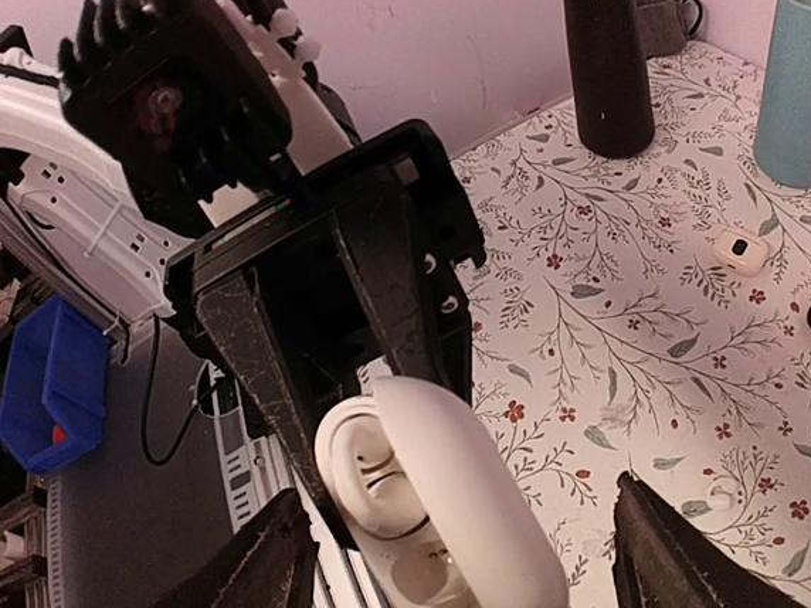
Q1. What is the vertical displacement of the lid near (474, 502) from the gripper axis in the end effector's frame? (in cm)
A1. 2.0 centimeters up

